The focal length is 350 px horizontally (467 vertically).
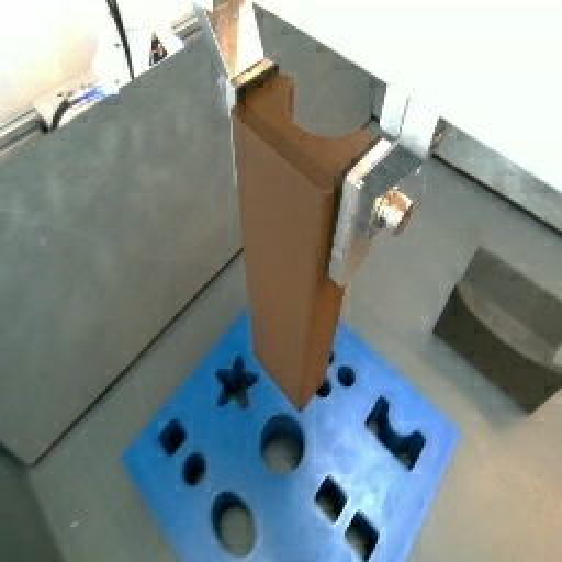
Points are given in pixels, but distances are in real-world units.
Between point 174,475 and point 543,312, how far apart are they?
0.438m

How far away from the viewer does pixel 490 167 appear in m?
0.521

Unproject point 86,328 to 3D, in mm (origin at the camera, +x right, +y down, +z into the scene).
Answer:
(-206, 37, 375)

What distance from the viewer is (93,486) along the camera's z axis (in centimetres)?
35.5

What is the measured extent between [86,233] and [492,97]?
39.2cm

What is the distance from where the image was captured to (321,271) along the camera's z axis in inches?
5.40

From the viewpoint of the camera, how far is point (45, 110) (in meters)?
0.562

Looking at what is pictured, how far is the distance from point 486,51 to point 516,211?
562 mm

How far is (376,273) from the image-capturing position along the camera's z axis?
47.2 centimetres

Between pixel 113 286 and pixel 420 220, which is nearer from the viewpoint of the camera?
pixel 113 286

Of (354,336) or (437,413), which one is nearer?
(437,413)

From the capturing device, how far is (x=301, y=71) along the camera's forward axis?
51.0 cm

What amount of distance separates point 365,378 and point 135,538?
0.839 feet

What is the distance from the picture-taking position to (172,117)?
0.426 meters

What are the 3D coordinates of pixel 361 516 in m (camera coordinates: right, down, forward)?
(0.076, 0.154, 0.299)

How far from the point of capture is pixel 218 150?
0.467 metres

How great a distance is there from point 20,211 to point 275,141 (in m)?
0.320

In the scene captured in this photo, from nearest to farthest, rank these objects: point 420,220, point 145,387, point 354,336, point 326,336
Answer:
point 326,336, point 354,336, point 145,387, point 420,220

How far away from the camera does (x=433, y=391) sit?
39.2 centimetres

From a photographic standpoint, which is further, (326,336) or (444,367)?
(444,367)

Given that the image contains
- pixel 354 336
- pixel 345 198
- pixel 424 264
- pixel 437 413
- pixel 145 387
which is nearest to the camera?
pixel 345 198

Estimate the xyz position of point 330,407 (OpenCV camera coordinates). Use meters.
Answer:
(0.055, 0.091, 0.336)

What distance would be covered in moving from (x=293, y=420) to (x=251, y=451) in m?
0.046
